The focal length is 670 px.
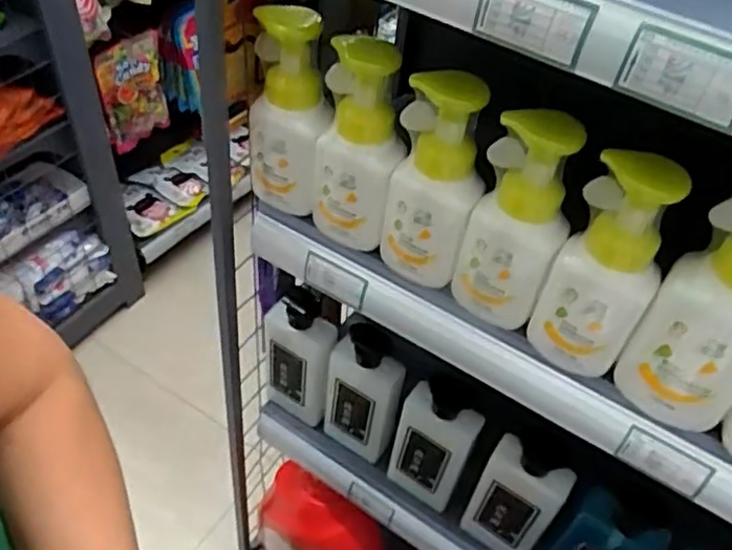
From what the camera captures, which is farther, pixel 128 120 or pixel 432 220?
pixel 128 120

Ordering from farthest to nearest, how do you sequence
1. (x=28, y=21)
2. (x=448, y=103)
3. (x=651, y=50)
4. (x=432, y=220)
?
(x=28, y=21)
(x=432, y=220)
(x=448, y=103)
(x=651, y=50)

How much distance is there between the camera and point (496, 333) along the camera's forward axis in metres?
0.566

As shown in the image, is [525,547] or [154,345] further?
[154,345]

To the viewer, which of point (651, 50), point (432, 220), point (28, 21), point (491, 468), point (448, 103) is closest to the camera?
point (651, 50)

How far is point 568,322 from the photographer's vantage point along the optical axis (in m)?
0.515

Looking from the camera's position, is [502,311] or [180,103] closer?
[502,311]

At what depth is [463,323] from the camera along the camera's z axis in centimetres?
57.4

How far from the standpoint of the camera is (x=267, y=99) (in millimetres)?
586

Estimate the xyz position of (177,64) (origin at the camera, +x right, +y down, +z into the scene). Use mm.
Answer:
(-458, -511, 1626)

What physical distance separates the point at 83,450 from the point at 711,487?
442mm

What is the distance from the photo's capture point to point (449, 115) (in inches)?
19.95

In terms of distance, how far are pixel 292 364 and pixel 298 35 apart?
0.412 metres

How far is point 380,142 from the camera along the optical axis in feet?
1.877

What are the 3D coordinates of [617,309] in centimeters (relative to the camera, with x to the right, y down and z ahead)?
(18.3, 2.5, 48.6)

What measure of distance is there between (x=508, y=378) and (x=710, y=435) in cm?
15.5

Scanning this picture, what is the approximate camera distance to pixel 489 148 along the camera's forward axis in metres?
0.520

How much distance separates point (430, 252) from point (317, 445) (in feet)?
1.306

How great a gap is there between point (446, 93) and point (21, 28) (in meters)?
0.948

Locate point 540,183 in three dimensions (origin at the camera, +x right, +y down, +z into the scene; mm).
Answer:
(131, -69, 501)

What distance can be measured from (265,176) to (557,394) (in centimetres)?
32.6

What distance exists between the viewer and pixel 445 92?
508mm

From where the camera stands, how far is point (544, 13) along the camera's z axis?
1.334ft
